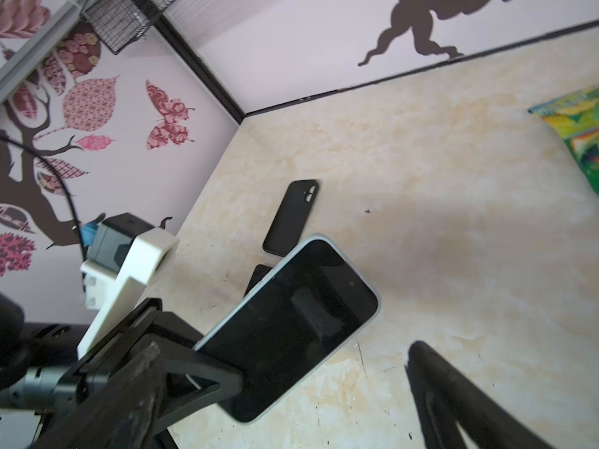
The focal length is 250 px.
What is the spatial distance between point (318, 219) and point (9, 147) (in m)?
0.651

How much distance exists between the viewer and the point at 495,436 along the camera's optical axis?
0.204 feet

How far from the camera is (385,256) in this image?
352 millimetres

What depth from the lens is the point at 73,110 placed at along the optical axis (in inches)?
21.52

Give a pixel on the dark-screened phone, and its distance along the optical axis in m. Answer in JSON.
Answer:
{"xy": [289, 326], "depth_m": 0.189}

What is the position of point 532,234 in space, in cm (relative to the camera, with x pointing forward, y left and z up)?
(28.1, -24.3, -0.9)

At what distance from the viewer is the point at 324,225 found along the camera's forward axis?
43.4 cm

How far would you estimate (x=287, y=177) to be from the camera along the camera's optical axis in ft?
1.811

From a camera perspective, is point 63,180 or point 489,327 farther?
point 63,180

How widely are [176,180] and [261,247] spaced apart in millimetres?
434

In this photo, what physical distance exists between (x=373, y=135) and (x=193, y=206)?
527mm

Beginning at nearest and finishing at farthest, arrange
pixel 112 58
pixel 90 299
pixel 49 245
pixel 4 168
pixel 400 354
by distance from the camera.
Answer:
1. pixel 90 299
2. pixel 400 354
3. pixel 4 168
4. pixel 49 245
5. pixel 112 58

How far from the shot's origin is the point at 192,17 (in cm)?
62.9

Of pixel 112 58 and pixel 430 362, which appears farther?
pixel 112 58

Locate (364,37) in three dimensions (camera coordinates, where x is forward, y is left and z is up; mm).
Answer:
(515, -132, 365)

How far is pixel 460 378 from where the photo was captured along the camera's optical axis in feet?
0.251

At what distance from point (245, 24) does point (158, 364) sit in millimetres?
715

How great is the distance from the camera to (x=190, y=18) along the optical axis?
63.5 cm
